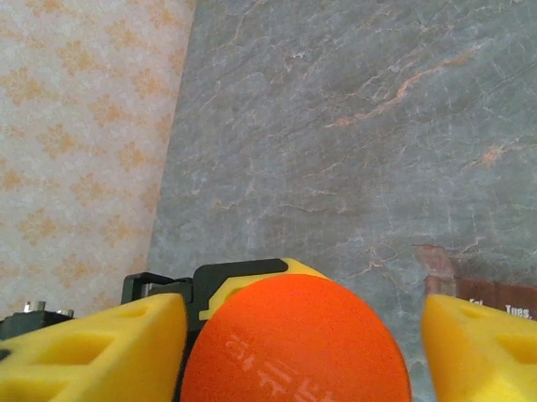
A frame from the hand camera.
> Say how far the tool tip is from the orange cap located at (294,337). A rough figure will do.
I'd put it at 1 cm.
